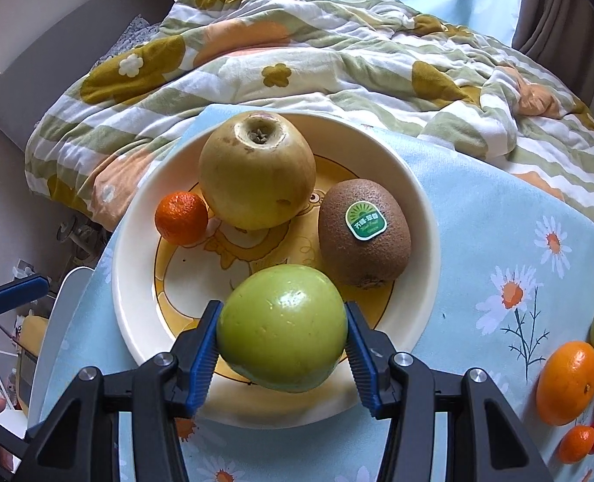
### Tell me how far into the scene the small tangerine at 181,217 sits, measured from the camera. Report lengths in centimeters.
That's 15.3 centimeters.

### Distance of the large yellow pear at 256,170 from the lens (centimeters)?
That's 12.8 centimeters.

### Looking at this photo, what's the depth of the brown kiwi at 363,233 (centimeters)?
It's 12.5 centimeters away.

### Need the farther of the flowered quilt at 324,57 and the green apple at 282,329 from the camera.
the flowered quilt

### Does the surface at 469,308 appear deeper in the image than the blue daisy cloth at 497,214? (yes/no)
no

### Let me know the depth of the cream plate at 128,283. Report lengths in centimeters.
Estimated at 14.7 centimeters.

